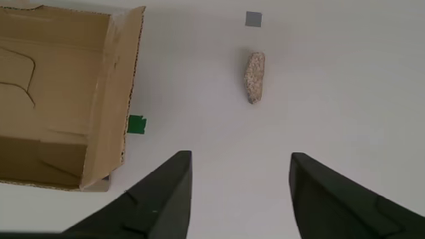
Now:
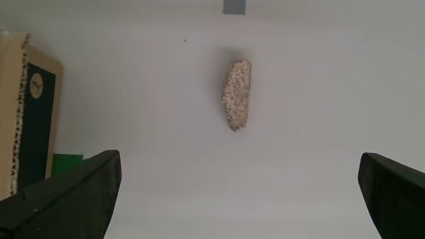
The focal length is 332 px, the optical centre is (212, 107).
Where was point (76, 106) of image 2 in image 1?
[140, 82]
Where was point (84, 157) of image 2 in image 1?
[144, 117]
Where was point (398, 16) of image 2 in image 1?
[370, 30]
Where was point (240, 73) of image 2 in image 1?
[257, 60]
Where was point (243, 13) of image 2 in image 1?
[259, 26]
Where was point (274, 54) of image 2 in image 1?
[280, 53]
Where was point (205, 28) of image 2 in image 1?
[232, 34]
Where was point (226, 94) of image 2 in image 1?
[247, 73]
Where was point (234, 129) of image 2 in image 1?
[251, 102]
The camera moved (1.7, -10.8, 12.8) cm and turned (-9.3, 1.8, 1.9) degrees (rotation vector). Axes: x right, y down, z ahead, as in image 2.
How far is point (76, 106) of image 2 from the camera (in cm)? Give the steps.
Same point in image 1: (140, 82)
Lens distortion: small
With the camera's turn undone = (140, 82) rotated by (9.3, -1.8, -1.9) degrees = (125, 29)
Disparity in y = 29 − 106 = -77 px
Pixels from centre = 29 − 107 = -78 px
Depth = (focal length × move down − pixels from centre × move ahead) ÷ disparity = (332 × (-10.8) − (-78) × 12.8) ÷ (-77) = (-3585.6 − (-998.4)) ÷ (-77) = -2587.2 ÷ (-77) = 33.6 cm
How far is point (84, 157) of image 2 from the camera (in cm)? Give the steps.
Same point in image 1: (144, 117)
Lens distortion: small
With the camera's turn undone = (144, 117) rotated by (9.3, -1.8, -1.9) degrees = (132, 65)
Disparity in y = 65 − 157 = -92 px
Pixels from centre = 65 − 107 = -42 px
Depth = (focal length × move down − pixels from centre × move ahead) ÷ disparity = (332 × (-10.8) − (-42) × 12.8) ÷ (-92) = (-3585.6 − (-537.6)) ÷ (-92) = -3048 ÷ (-92) = 33.1 cm
